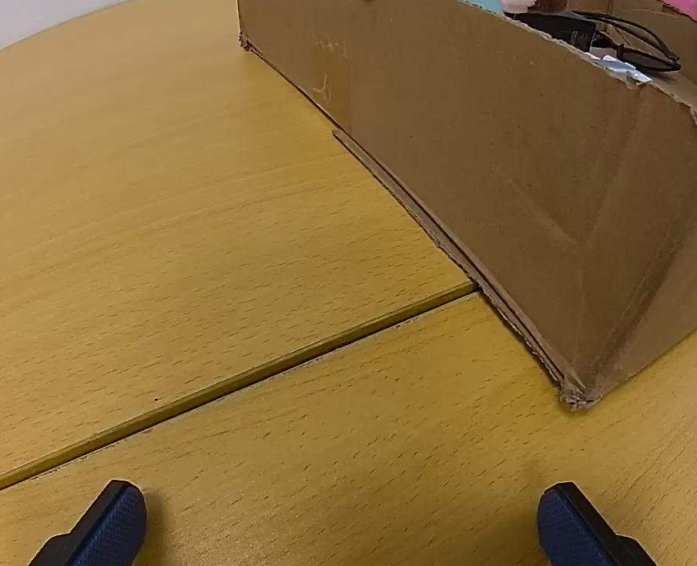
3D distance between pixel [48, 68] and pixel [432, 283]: 18.0 inches.
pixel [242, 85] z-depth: 11.1 inches.
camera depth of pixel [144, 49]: 14.5 inches.
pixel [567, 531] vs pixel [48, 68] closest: Pixel [567, 531].
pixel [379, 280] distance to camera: 6.4 inches.
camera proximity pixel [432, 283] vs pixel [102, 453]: Pixel [102, 453].
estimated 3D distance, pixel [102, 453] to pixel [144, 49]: 15.1 inches.
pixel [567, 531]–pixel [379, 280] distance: 4.0 inches.
